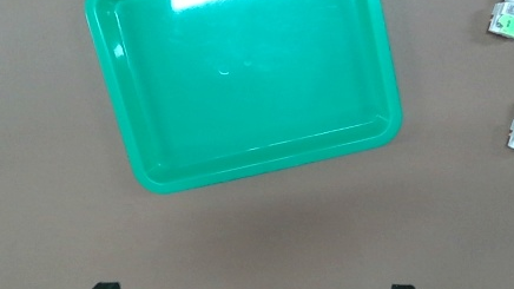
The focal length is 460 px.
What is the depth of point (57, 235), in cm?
59.6
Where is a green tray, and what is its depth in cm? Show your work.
Location: (244, 52)
Edge pixels: (109, 92), (383, 26)
Size in pixels = sqrt((383 - 109)^2 + (92 - 26)^2) = 282 px
Physical size: about 32.5 cm
Distance = focal length * physical size / size in pixels = 460 * 32.5 / 282 = 53.0 cm
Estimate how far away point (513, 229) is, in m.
0.594
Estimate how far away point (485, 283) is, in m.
0.607
